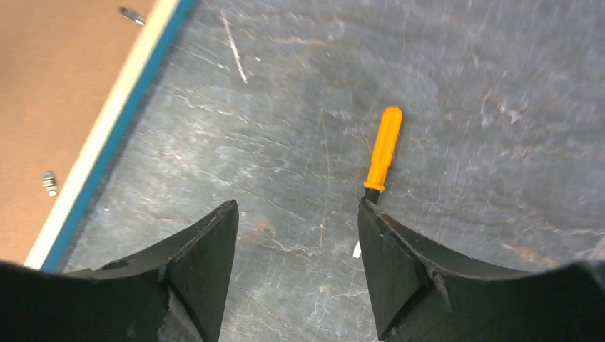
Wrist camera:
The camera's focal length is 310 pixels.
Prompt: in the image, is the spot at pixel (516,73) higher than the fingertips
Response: yes

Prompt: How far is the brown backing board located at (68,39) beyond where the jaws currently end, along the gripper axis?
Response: about 189 mm

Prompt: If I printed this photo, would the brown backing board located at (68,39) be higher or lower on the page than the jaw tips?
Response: higher

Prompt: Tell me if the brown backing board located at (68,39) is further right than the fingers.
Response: no

